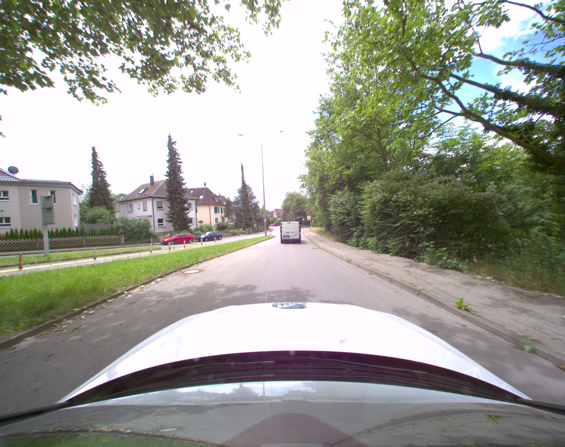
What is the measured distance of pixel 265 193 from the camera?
29.3 m

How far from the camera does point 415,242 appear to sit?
9111 mm

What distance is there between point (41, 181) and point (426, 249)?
38100 millimetres

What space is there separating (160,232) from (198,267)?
3209cm

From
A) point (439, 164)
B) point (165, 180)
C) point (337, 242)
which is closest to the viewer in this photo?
point (439, 164)

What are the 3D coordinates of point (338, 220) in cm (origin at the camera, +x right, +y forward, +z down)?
(395, 1612, -9)

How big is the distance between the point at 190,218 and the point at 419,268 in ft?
137

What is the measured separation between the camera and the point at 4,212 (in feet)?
74.8

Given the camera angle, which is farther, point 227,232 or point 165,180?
point 227,232

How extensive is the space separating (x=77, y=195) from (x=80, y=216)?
3226mm

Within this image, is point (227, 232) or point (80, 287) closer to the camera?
point (80, 287)

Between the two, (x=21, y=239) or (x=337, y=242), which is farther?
(x=21, y=239)

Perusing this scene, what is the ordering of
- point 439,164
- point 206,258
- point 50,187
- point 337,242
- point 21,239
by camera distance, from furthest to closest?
point 50,187 → point 21,239 → point 337,242 → point 439,164 → point 206,258

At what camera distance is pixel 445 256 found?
6.96 meters

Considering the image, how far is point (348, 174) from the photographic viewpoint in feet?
55.7

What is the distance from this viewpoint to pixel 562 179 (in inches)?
221

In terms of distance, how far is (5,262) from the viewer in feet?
36.1

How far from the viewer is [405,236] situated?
835 centimetres

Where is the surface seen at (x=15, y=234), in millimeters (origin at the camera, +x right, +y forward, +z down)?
(-26529, 20684, 1175)

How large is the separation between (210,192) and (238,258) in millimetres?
50338

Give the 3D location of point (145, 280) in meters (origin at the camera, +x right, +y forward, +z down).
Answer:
(-3.83, 5.75, 1.55)

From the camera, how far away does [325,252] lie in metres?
12.0

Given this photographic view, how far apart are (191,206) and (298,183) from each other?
72.4 ft
